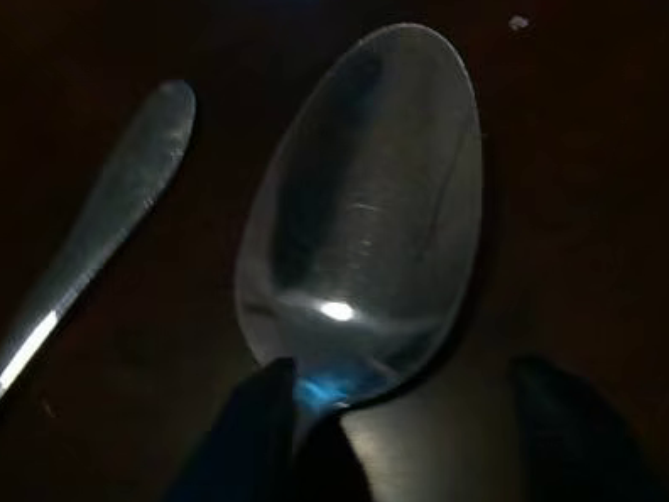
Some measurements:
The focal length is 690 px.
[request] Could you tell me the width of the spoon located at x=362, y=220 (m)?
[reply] 0.041
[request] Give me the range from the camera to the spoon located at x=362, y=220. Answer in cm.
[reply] 11.6
